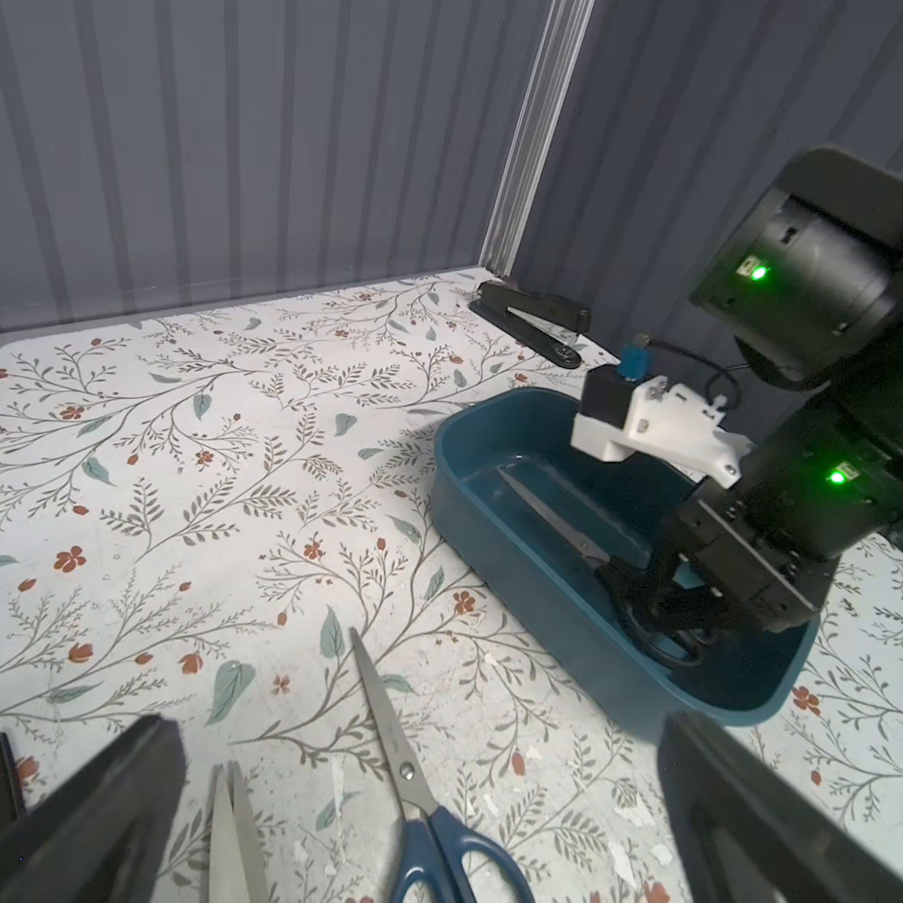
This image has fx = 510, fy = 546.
**Which way is the blue-handled scissors from the fingertips, left or right, and how far, in centimeters?**
Probably 1.1 cm to the right.

**Compute the up-down displacement of the blue-handled scissors from the gripper's pointing axis in the gripper's frame. Answer in centimeters.**
Moving 16.5 cm down aligns it.

**What's the along-axis gap between the gripper tips and the blue-handled scissors, in centimeters?**
Close to 6.8 cm.

